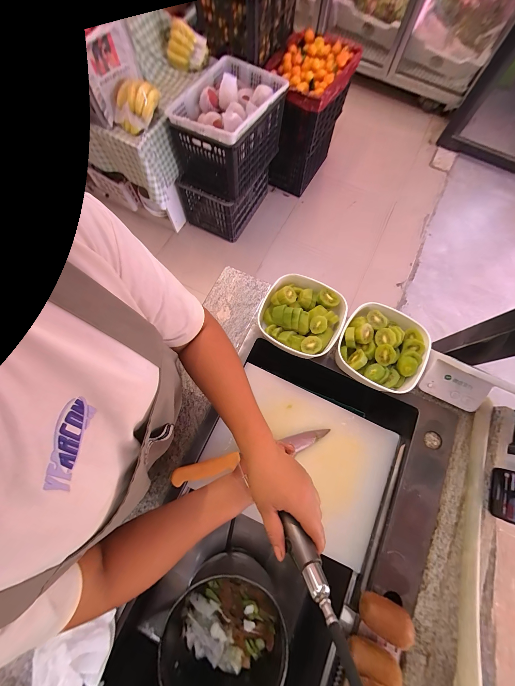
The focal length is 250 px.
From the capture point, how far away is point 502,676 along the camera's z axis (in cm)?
55.5

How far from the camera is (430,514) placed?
455mm

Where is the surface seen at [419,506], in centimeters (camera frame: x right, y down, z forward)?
(29.6, 29.9, 46.1)

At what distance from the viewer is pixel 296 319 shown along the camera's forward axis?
0.501 m

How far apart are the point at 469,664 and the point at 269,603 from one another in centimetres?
36.7

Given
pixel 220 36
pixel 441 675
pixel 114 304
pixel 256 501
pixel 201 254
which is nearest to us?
pixel 114 304

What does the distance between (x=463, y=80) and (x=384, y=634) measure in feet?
8.910

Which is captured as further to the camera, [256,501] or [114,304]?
[256,501]

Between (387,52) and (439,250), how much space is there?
51.86 inches

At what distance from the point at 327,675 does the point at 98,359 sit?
0.639 metres

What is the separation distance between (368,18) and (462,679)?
293.0cm

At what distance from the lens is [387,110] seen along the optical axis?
1.923 meters

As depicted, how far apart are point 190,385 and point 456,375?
520mm

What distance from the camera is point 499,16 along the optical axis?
1.436 meters

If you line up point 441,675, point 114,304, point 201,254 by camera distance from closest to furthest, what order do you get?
point 114,304, point 441,675, point 201,254

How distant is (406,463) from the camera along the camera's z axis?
0.491 metres

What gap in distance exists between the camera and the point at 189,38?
1.084m

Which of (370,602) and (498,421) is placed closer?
(370,602)

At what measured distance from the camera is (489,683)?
0.353 meters

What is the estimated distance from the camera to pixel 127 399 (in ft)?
0.760

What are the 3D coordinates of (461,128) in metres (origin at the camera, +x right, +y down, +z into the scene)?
(1.436, -1.516, 1.775)

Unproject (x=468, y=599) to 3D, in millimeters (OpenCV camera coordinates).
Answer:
(286, 347, 340)
